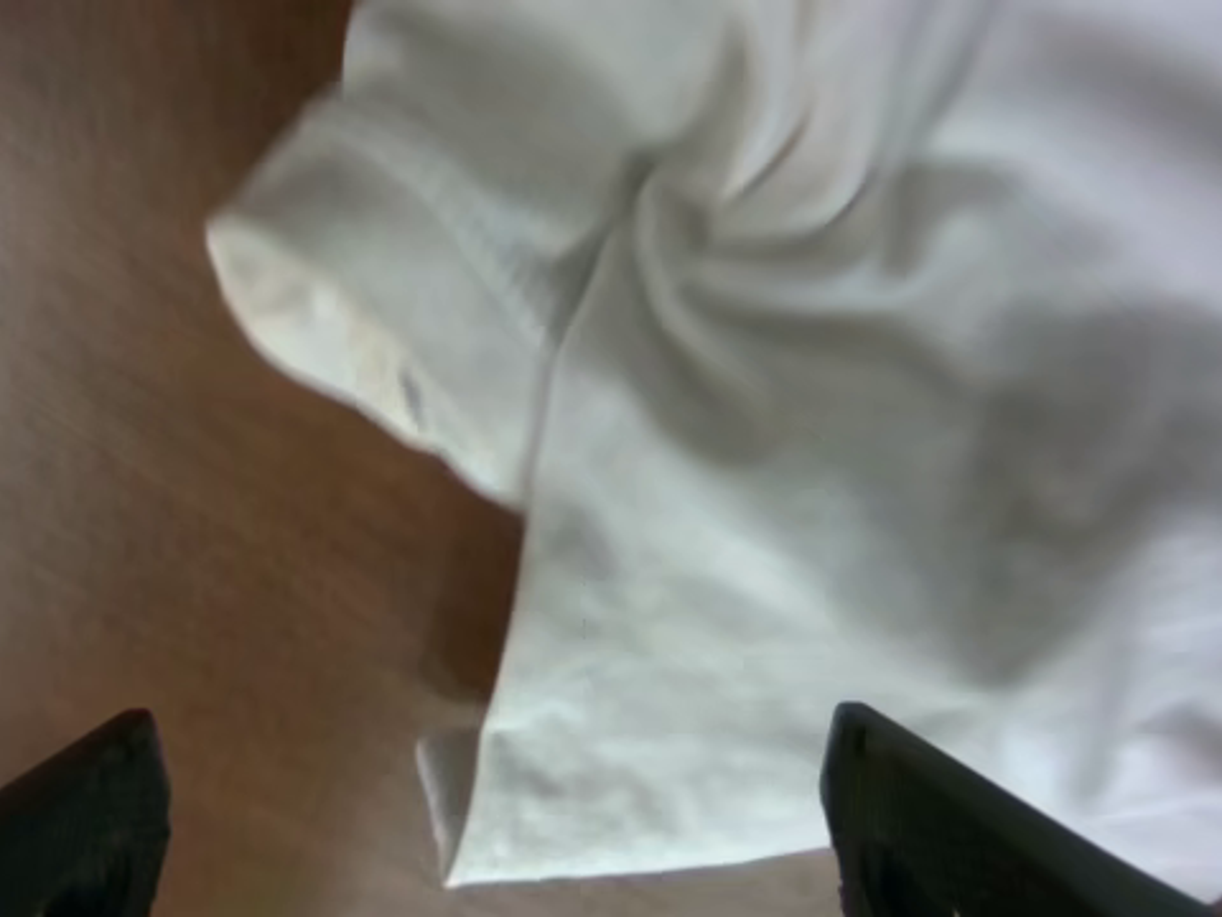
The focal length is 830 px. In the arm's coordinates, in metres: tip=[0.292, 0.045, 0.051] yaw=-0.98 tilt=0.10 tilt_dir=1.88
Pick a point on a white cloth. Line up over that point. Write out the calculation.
White cloth: at (813, 281)
Going straight down, the gripper lands at: (528, 507)
Offset right in the picture ≈ 0.043 m
Offset up in the picture ≈ 0.043 m
Picture right, in the arm's axes = (cos(yaw), sin(yaw)) = (cos(-0.98), sin(-0.98)) = (0.557, -0.830)
Picture up, in the arm's axes = (-sin(yaw), cos(yaw)) = (0.830, 0.557)
Move = offset right · picture right + offset up · picture up = 0.043 · (0.557, -0.830) + 0.043 · (0.830, 0.557) = (0.060, -0.012) m
Target = tip + move = (0.292, 0.045) + (0.060, -0.012) = (0.352, 0.033) m
Length of the move = √(0.060² + (-0.012)²) = 0.061 m
Lined up to begin with (within 0.02 m)? 0.061 ≥ 0.02, so no
